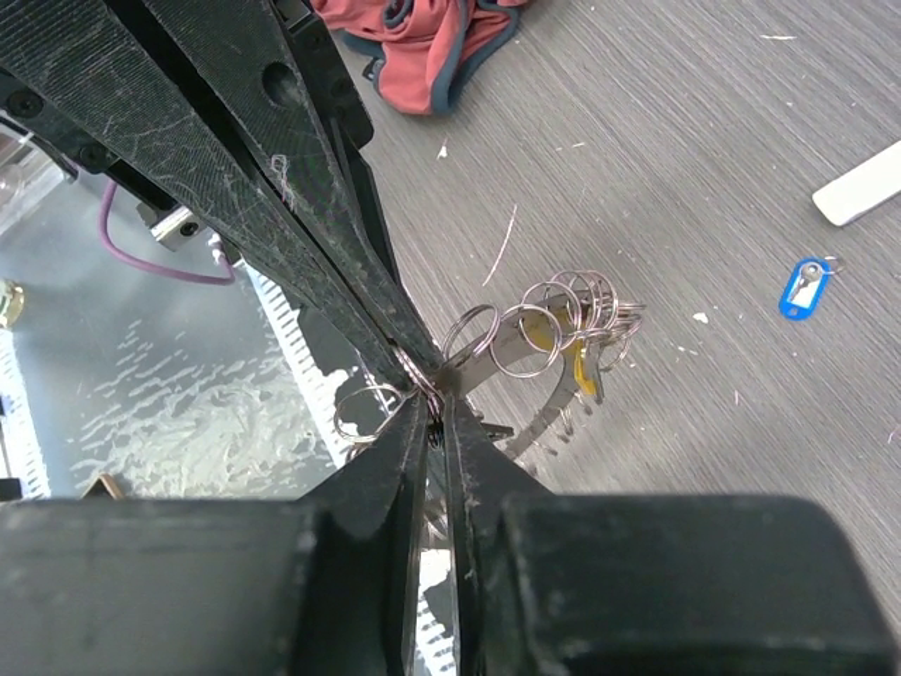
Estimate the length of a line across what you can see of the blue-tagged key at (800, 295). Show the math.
Actual size ~ 4.9 cm
Edge pixels: (788, 318), (821, 259)
Size in the image = sqrt((821 - 788)**2 + (318 - 259)**2) = 68 px
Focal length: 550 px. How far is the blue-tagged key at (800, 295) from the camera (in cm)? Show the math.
Depth = focal length * actual size / size in the image = 550 * 4.9 / 68 = 39.6 cm
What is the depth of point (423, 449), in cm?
12.1
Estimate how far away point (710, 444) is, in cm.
40.3
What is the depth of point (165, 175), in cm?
11.7
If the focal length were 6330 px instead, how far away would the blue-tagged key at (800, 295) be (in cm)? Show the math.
Depth = focal length * actual size / size in the image = 6330 * 4.9 / 68 = 456.1 cm
